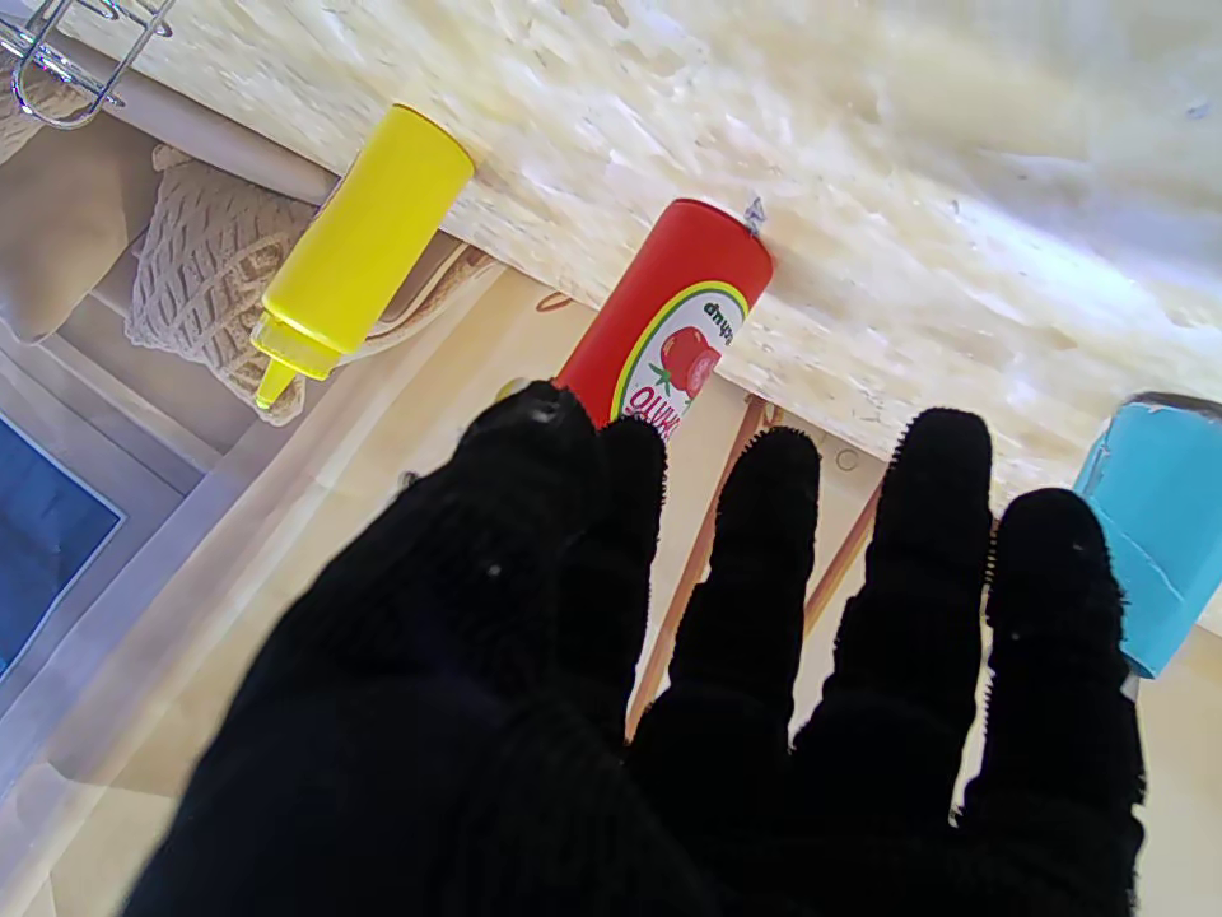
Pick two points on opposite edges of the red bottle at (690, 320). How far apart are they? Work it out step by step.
Physical size ≈ 4.4 cm
Opposite edges: (622, 276), (728, 345)
Size in the image = √((728 - 622)² + (345 - 276)²) = 126 px
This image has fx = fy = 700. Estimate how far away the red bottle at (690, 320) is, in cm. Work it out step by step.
Depth = focal length × physical size / size in the image = 700 × 4.4 / 126 = 24.4 cm
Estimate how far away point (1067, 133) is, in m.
0.126
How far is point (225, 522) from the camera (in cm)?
50.4
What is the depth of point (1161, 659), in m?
0.180
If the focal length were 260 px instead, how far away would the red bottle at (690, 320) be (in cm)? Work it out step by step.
Depth = focal length × physical size / size in the image = 260 × 4.4 / 126 = 9.1 cm
